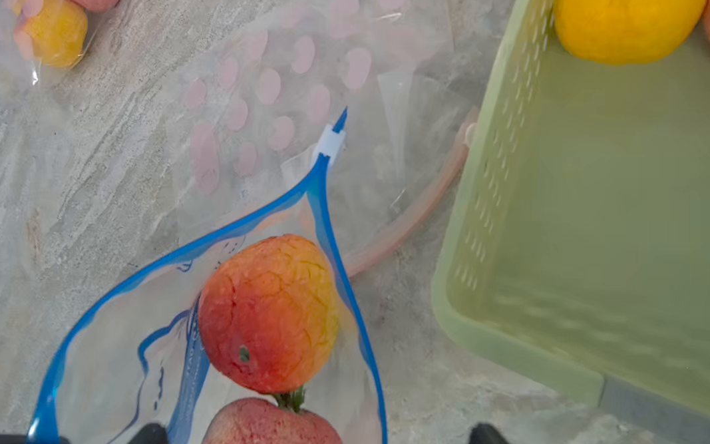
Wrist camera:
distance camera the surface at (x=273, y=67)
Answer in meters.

I'd say 0.347m.

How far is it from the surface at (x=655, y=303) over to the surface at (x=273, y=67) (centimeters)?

My estimate is 28.6cm.

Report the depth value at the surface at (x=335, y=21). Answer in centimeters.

I'd estimate 34.0cm.

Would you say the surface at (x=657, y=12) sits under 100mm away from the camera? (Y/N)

N.

